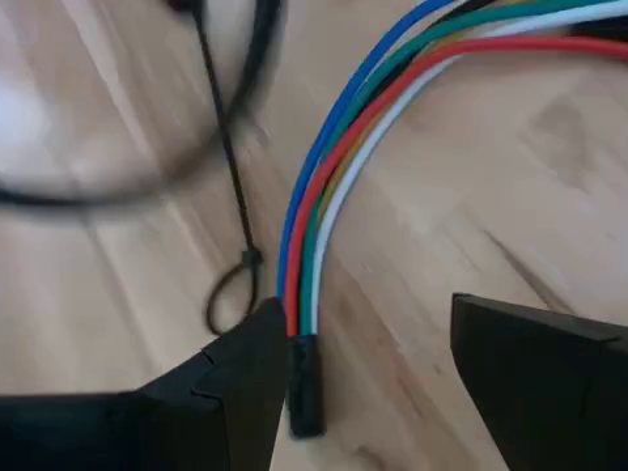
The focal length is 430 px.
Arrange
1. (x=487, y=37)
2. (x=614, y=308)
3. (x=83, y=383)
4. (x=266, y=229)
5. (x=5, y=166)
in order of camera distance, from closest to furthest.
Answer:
1. (x=614, y=308)
2. (x=487, y=37)
3. (x=266, y=229)
4. (x=83, y=383)
5. (x=5, y=166)

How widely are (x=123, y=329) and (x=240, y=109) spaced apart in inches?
4.70

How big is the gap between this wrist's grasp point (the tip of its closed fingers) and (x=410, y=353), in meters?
0.052

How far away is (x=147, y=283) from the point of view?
0.673 ft

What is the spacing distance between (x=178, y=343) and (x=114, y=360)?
39 millimetres

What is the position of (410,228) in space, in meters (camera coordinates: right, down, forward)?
(0.036, -0.003, 0.158)

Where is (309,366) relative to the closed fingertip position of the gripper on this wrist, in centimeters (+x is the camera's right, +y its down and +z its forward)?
(-1.6, 2.9, 4.8)

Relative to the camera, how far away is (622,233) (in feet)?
0.427

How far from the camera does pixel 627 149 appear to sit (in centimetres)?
13.3

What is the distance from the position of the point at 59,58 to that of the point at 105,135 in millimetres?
74

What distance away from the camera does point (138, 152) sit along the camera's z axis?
0.222m

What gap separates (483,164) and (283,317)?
10.1 centimetres

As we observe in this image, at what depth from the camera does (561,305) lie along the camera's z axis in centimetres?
13.4

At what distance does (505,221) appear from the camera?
0.145 m

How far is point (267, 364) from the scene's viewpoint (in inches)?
3.07

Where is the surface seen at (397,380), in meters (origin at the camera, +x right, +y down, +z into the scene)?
(0.030, 0.052, 0.151)

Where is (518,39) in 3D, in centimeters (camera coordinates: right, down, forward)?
(7.3, -6.9, 14.7)

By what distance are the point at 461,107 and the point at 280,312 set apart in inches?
4.36

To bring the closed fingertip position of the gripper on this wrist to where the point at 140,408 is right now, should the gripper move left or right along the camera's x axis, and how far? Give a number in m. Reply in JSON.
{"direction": "left", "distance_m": 0.029}

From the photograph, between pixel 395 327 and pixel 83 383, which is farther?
pixel 83 383

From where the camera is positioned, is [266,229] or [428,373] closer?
[428,373]

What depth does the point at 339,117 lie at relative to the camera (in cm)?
16.8

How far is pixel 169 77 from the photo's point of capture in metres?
0.223

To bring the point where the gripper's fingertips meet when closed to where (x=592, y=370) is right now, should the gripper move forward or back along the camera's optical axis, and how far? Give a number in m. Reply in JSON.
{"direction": "back", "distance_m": 0.049}

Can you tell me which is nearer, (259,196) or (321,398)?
(321,398)

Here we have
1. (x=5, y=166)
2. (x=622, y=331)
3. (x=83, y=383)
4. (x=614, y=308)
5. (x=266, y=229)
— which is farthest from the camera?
(x=5, y=166)

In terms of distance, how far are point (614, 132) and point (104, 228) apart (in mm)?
228
